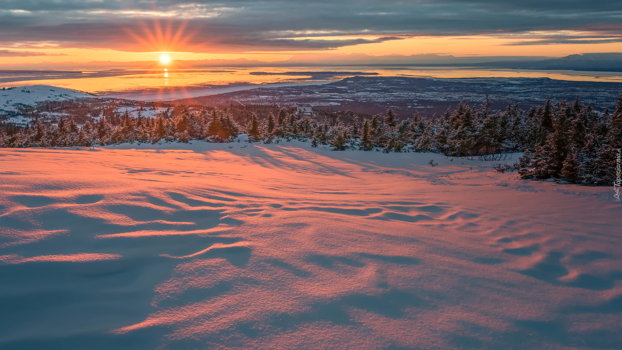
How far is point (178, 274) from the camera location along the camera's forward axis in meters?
2.12

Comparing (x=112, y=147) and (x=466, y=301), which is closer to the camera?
(x=466, y=301)

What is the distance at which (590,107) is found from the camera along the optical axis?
571 inches

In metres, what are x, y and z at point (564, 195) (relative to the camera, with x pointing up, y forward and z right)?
(-0.32, 4.82, 3.98)

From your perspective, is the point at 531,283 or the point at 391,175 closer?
the point at 531,283

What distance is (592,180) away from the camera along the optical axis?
5391mm

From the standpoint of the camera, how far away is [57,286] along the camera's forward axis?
184cm

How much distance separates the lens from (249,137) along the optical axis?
758 inches

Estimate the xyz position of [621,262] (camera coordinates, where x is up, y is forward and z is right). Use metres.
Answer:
(-0.76, 2.69, 2.72)

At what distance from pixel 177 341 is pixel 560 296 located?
2.52 meters

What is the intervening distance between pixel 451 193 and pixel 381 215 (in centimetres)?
207

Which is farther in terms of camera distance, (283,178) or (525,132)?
(525,132)

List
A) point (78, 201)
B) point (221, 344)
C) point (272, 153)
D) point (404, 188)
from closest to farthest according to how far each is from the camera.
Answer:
point (221, 344) < point (78, 201) < point (404, 188) < point (272, 153)

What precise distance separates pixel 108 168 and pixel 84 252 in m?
3.98

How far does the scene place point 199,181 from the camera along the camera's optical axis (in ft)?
16.0

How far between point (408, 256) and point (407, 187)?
3.48 metres

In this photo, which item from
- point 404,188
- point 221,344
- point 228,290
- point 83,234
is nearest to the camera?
point 221,344

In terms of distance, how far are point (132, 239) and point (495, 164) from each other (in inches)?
374

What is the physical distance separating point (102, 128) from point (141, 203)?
24.2 m

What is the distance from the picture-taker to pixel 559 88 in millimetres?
75938

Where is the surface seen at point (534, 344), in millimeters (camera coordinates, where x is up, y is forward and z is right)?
(-944, 1706, 1243)

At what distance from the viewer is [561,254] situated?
111 inches

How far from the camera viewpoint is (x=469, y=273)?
2.43m
